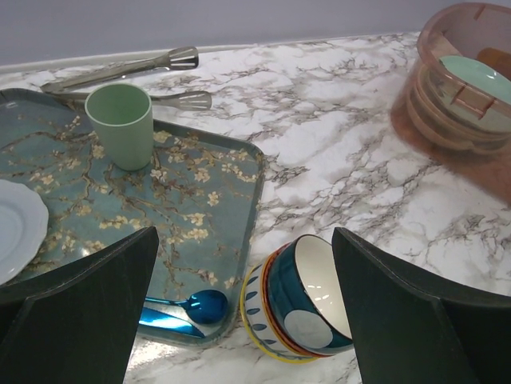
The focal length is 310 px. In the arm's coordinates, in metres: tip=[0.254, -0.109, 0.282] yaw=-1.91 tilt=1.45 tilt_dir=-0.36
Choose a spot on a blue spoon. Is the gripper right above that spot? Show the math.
Blue spoon: at (204, 307)
Spot straight below the gripper: (222, 331)
Offset right in the picture ≈ -0.022 m
Offset up in the picture ≈ 0.022 m
Picture right, in the arm's axes = (cos(yaw), sin(yaw)) = (cos(-1.91), sin(-1.91)) = (-0.333, -0.943)
Picture up, in the arm's axes = (-sin(yaw), cos(yaw)) = (0.943, -0.333)
Move = offset right * picture right + offset up * picture up = -0.022 * (-0.333, -0.943) + 0.022 * (0.943, -0.333) = (0.028, 0.013) m
New position = tip + move = (0.254, -0.109) + (0.028, 0.013) = (0.282, -0.096) m
Length of the move = sqrt(0.028^2 + 0.013^2) = 0.031 m
Lined up (within 0.02 m)? 0.031 >= 0.02, so no
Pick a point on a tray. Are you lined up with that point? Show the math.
Tray: at (197, 191)
Spot straight below the gripper: (222, 331)
Offset right in the picture ≈ -0.047 m
Offset up in the picture ≈ 0.190 m
Picture right, in the arm's axes = (cos(yaw), sin(yaw)) = (cos(-1.91), sin(-1.91)) = (-0.333, -0.943)
Picture up, in the arm's axes = (-sin(yaw), cos(yaw)) = (0.943, -0.333)
Move = offset right * picture right + offset up * picture up = -0.047 * (-0.333, -0.943) + 0.190 * (0.943, -0.333) = (0.195, -0.019) m
New position = tip + move = (0.254, -0.109) + (0.195, -0.019) = (0.449, -0.128) m
Length of the move = sqrt(0.195^2 + (-0.019)^2) = 0.196 m
Lined up (within 0.02 m)? 0.196 >= 0.02, so no
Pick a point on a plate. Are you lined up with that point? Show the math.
Plate: at (24, 212)
Spot straight below the gripper: (222, 331)
Offset right in the picture ≈ -0.257 m
Offset up in the picture ≈ 0.130 m
Picture right, in the arm's axes = (cos(yaw), sin(yaw)) = (cos(-1.91), sin(-1.91)) = (-0.333, -0.943)
Picture up, in the arm's axes = (-sin(yaw), cos(yaw)) = (0.943, -0.333)
Move = offset right * picture right + offset up * picture up = -0.257 * (-0.333, -0.943) + 0.130 * (0.943, -0.333) = (0.208, 0.199) m
New position = tip + move = (0.254, -0.109) + (0.208, 0.199) = (0.462, 0.090) m
Length of the move = sqrt(0.208^2 + 0.199^2) = 0.288 m
Lined up (within 0.02 m)? 0.288 >= 0.02, so no
